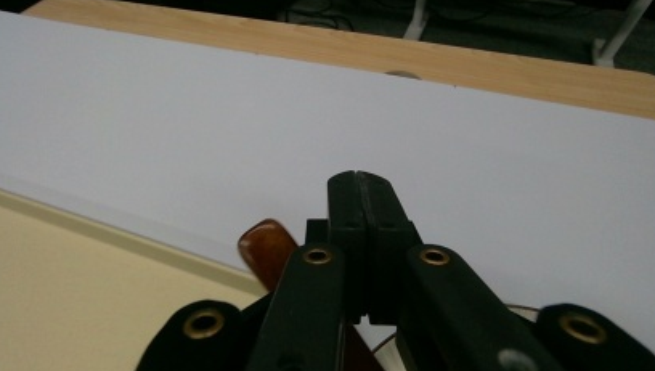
Input: Measure pixel (423, 135) to pixel (134, 224), straight line. Answer in centimeters. Reply in plain English.
Output: Close to 22.9 centimeters.
Input: Give me the depth of pixel (423, 135). Answer in centimeters. Reply in plain English.
Output: It's 28.4 centimeters away.
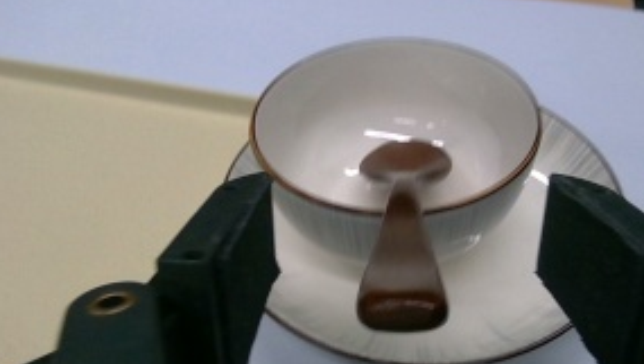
Input: Measure the ribbed saucer at (518, 304) to the white bowl at (396, 132), straight line. Answer in centimeters. Reply in plain English.
Output: Close to 9.8 centimeters.
Input: Give me the depth of pixel (229, 30). Answer in centimeters. Reply in plain English.
Output: It's 42.3 centimeters away.
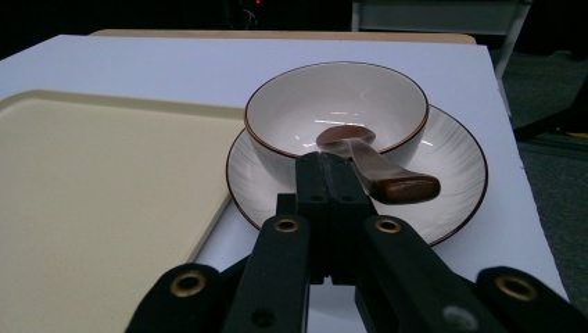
Input: Measure pixel (228, 225) to the plate at (458, 160), straight line. Answer in centimeters. Reply in plain English.
Output: Close to 17.3 centimeters.
Input: Give me the depth of pixel (490, 246). Answer in centimeters. Reply in plain English.
Output: It's 19.0 centimeters away.
